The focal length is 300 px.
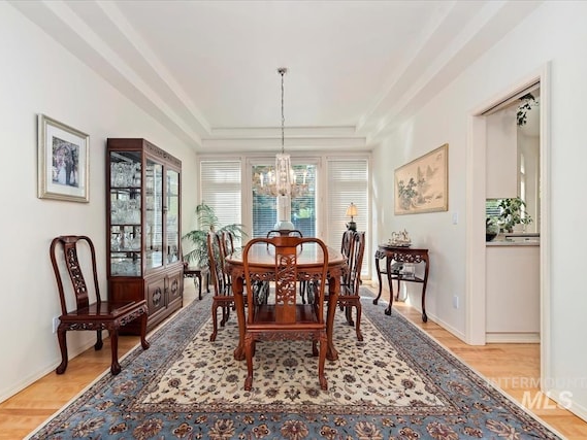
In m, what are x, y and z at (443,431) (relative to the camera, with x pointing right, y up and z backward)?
(0.80, -1.14, -1.65)

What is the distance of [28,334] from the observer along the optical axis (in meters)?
2.08

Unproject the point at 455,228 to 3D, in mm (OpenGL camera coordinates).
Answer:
(1645, -84, -3125)

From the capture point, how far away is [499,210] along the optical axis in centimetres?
343

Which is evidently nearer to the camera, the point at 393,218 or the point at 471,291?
the point at 471,291

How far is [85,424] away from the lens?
5.40ft

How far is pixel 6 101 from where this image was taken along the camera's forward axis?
1925 millimetres

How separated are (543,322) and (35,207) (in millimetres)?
3656

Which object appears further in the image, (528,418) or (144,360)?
(144,360)

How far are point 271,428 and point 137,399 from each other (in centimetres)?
91

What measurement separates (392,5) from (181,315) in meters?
3.74

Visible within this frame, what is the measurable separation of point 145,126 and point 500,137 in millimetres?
4042

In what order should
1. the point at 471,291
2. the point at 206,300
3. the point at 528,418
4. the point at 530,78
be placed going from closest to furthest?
1. the point at 528,418
2. the point at 530,78
3. the point at 471,291
4. the point at 206,300

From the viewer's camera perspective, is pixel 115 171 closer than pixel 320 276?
No

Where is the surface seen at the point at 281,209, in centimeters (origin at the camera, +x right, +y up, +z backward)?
(-26, 21, -608)

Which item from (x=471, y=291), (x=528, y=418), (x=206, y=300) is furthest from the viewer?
(x=206, y=300)

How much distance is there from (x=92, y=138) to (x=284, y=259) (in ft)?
7.35

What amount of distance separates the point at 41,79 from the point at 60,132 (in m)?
0.38

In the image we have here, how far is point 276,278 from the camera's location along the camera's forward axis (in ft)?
6.66

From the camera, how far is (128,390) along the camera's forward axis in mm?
1990

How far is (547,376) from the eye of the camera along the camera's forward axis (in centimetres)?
203

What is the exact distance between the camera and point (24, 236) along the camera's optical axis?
6.72 feet

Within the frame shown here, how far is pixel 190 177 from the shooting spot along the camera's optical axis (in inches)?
222
